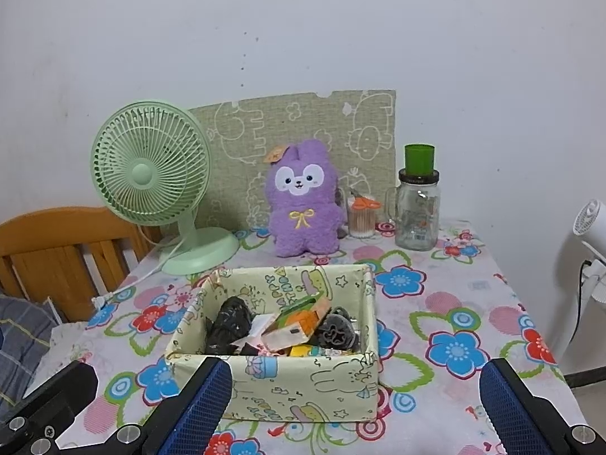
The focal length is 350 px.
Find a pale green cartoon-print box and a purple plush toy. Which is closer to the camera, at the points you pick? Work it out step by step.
Pale green cartoon-print box: at (271, 388), depth ~ 28.8 cm
Purple plush toy: at (306, 216), depth ~ 60.3 cm
Compare the depths: 28.8 < 60.3
Answer: pale green cartoon-print box
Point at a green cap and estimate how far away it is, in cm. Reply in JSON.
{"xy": [418, 155], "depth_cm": 55.3}
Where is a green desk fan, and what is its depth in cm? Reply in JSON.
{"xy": [150, 153], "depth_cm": 43.9}
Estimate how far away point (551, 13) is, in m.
0.500
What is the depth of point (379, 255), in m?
0.621
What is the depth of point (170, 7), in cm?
48.4
